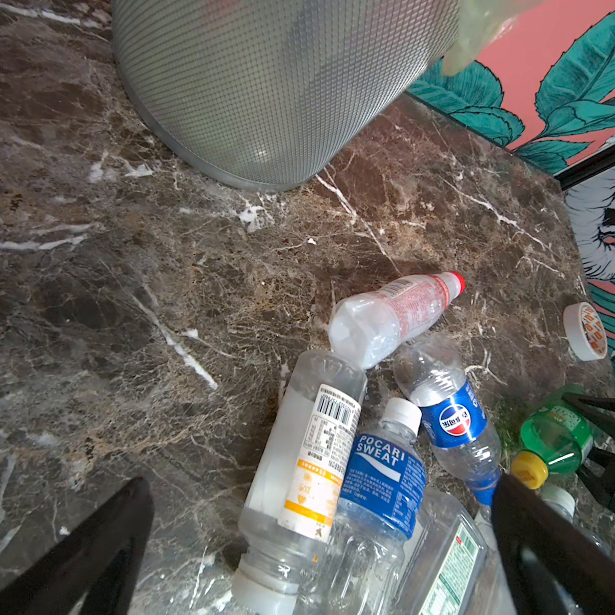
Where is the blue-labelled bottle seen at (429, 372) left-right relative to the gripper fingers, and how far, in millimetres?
Right 101 mm

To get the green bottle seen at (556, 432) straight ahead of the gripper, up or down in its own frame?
Down

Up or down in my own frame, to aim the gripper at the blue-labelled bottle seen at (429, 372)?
Down

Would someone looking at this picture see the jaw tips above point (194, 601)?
Yes

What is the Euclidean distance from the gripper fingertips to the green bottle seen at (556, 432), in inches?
15.2 in

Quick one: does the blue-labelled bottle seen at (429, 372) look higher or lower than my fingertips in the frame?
Higher

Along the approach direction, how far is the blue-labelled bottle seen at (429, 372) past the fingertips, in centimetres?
18.2 cm

